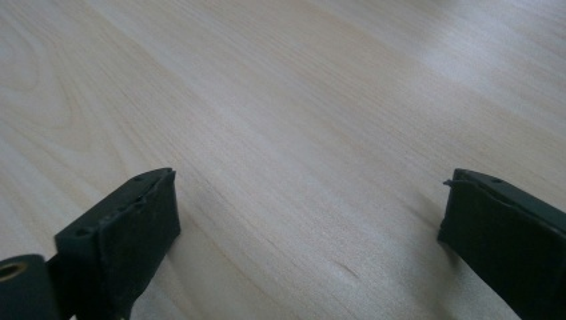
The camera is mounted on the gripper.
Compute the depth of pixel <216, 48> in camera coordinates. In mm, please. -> 141 mm
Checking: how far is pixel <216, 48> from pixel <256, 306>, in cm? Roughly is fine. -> 11 cm
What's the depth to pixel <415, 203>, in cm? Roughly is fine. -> 10 cm
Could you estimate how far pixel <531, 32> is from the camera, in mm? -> 146 mm
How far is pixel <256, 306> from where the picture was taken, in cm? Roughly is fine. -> 9 cm
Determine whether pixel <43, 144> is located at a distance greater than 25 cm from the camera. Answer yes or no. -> no
